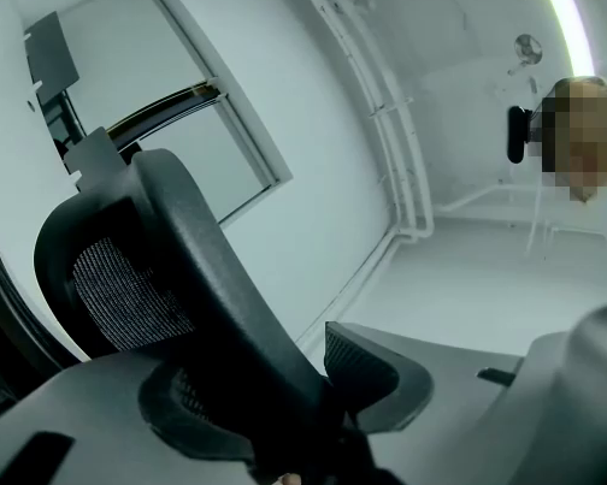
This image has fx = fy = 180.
What is the depth value of pixel (382, 308)? In meters, please. Number only.
1.62
What is the depth value of pixel (367, 151)? In meters, please. Number only.
1.63
What is the depth value of pixel (351, 112)? In meters, please. Number only.
1.43
What is the depth value of pixel (426, 148)? In meters, please. Number only.
1.84
What is the depth value of pixel (134, 110)? In meters, please. Number only.
0.61
What is the depth value of pixel (388, 225)? In meters, please. Number only.
2.01
